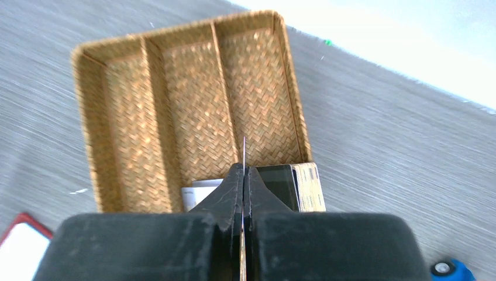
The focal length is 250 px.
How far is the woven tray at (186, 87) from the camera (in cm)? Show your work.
Physical size: about 19.3 cm
Edges: (174, 27), (203, 178)
Size in pixels = sqrt((203 - 174)^2 + (178 - 27)^2) = 154 px
Depth = focal length * physical size / size in pixels = 250 * 19.3 / 154 = 31.3 cm
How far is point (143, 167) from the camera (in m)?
0.347
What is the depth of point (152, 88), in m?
0.295
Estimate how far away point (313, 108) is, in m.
0.347
